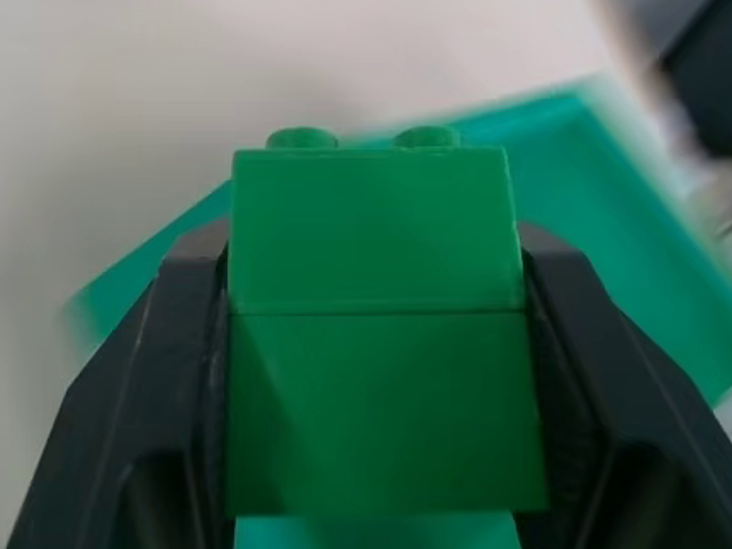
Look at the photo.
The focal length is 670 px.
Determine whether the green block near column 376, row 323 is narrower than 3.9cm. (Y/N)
Y
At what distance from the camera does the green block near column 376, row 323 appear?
about 71mm
